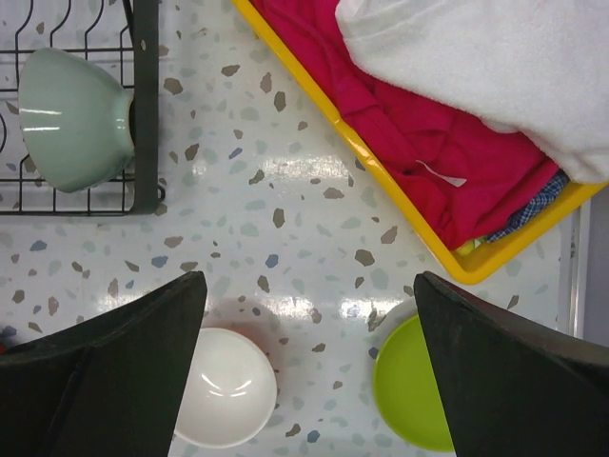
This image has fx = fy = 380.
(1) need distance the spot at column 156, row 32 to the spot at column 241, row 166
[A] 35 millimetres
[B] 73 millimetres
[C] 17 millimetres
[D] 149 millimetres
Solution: D
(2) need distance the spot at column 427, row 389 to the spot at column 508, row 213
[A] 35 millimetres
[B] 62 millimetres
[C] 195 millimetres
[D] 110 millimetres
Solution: C
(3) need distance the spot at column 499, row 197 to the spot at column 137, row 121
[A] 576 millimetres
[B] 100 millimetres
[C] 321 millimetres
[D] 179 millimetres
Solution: C
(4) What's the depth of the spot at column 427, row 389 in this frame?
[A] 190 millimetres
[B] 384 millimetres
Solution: B
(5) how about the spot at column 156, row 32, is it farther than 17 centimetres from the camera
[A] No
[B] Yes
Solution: B
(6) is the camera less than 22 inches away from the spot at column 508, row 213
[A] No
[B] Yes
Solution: B
